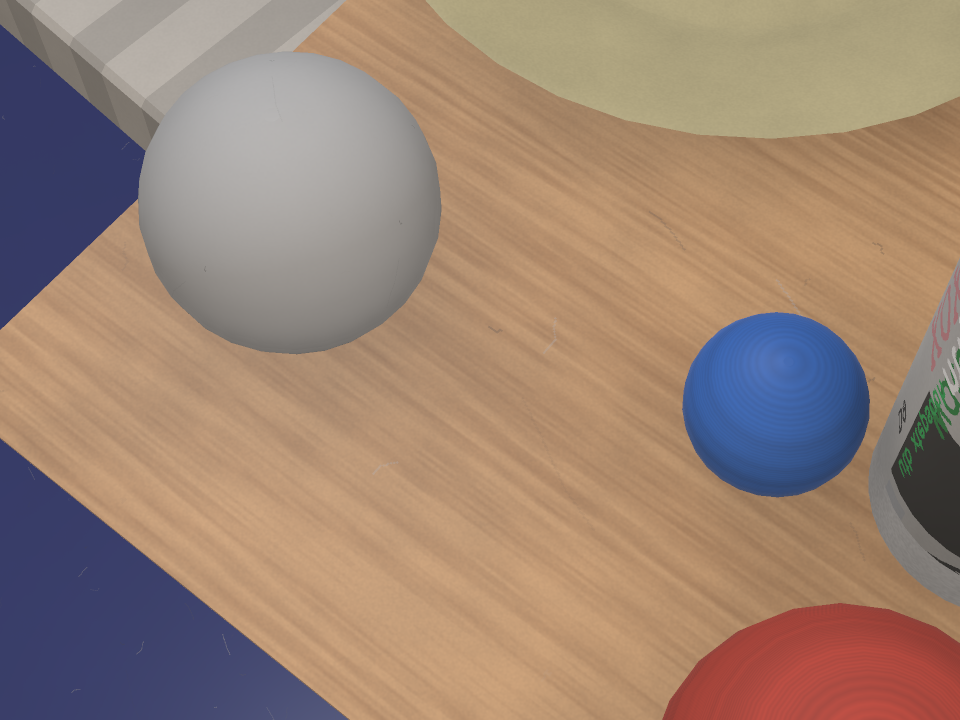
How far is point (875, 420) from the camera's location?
382mm

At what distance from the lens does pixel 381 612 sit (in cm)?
36.3

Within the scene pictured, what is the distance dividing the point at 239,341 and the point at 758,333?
11.2cm

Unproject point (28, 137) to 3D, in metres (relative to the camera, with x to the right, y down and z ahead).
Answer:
(-0.376, -0.185, 1.399)

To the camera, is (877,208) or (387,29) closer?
(877,208)

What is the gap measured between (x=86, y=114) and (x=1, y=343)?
1055 mm

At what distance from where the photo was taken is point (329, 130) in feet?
1.128

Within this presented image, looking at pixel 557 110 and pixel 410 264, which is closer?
pixel 410 264

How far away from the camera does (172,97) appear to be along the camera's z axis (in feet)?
1.410

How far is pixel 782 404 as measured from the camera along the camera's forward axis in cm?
34.2

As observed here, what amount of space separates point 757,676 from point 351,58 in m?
0.210

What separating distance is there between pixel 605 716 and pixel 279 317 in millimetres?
108

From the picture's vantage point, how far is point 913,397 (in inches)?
13.04

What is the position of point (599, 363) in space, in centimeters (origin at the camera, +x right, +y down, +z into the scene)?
(2.8, 0.1, 39.0)

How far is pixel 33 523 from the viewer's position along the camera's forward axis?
48.70 inches

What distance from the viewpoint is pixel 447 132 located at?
422 mm

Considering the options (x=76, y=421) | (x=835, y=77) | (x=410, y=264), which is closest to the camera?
(x=410, y=264)

